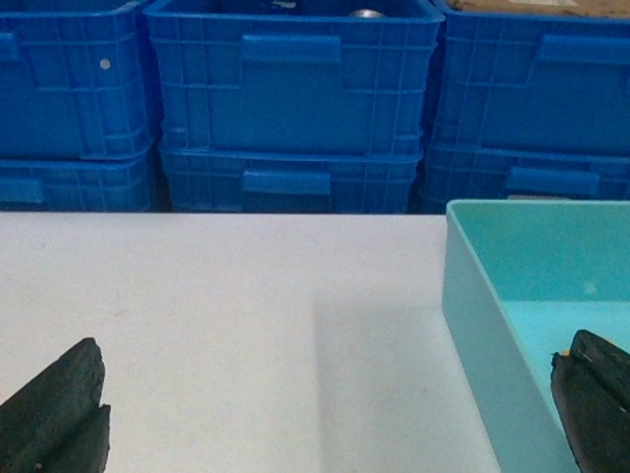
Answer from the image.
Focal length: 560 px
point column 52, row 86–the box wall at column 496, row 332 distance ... 48.8cm
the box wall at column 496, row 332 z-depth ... 34.9cm
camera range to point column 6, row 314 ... 47.7cm
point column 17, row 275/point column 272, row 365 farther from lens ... point column 17, row 275
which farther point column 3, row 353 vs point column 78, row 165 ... point column 78, row 165
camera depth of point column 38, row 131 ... 59.2cm
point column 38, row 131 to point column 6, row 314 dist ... 21.8cm
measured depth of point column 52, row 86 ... 56.4cm
